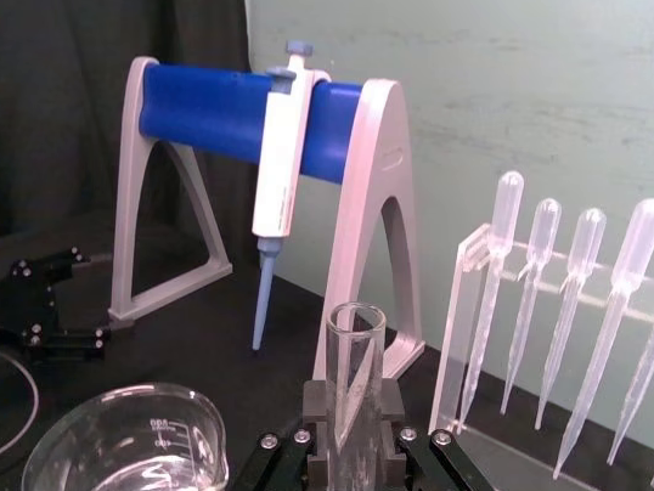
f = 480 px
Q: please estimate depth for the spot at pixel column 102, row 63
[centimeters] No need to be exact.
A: 76cm
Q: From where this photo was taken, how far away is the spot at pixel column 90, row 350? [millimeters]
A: 361mm
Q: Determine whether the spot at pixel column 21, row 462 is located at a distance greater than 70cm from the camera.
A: no
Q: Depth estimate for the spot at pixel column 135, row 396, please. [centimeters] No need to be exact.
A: 28cm
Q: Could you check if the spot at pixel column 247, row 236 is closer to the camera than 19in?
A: no
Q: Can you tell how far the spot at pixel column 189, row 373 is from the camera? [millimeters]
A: 472mm
